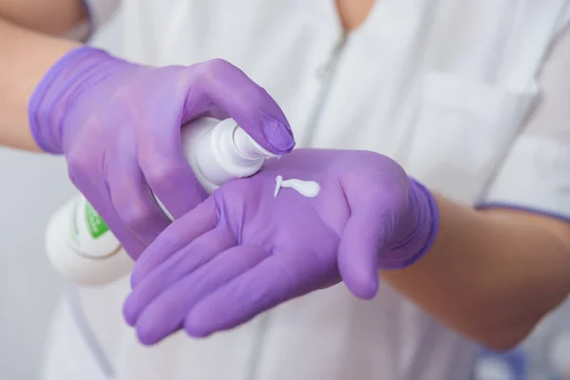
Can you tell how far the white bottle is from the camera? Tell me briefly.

Close to 0.611 m.

